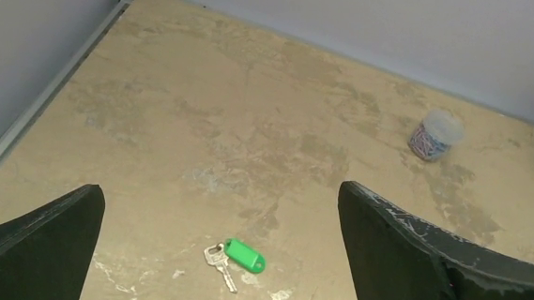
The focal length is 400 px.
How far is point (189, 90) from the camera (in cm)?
56.8
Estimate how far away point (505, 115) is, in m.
0.737
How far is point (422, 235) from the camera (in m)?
0.093
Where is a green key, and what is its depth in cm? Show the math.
Pixel: (243, 254)
Edge pixels: (224, 242), (264, 268)
Size in pixels = sqrt((264 - 224)^2 + (268 - 242)^2) = 48 px
Actual size ≈ 5.0 cm
Depth = focal length * actual size / size in pixels = 400 * 5.0 / 48 = 41.7 cm
